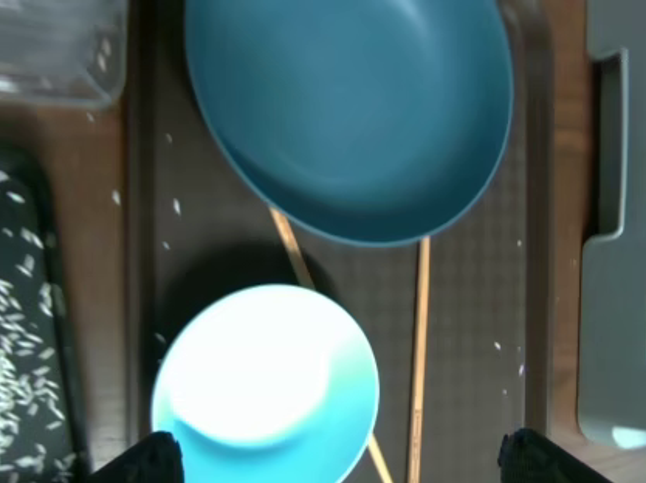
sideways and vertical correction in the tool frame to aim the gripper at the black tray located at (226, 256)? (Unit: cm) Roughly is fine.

6cm to the left, 4cm down.

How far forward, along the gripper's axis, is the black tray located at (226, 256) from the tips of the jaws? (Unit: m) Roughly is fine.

0.19m.

